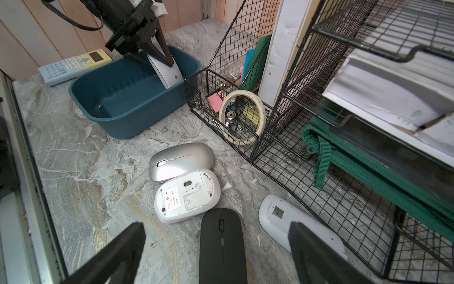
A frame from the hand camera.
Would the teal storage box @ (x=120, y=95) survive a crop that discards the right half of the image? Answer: Yes
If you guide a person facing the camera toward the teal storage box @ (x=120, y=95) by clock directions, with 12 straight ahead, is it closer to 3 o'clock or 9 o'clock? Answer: 3 o'clock
